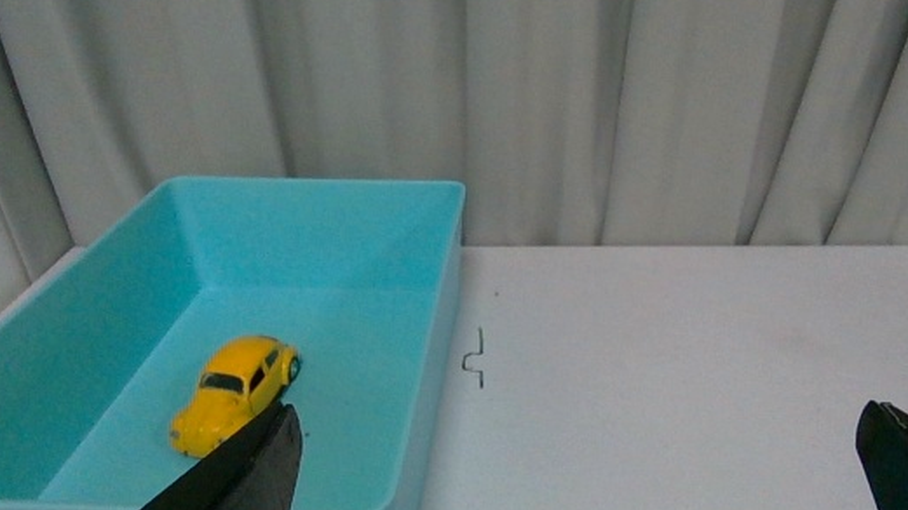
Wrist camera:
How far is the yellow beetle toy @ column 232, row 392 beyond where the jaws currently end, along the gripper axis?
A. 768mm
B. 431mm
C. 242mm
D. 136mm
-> C. 242mm
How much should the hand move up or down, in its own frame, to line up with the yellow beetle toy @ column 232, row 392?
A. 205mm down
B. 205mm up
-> A. 205mm down
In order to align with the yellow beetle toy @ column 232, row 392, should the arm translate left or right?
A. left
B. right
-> A. left
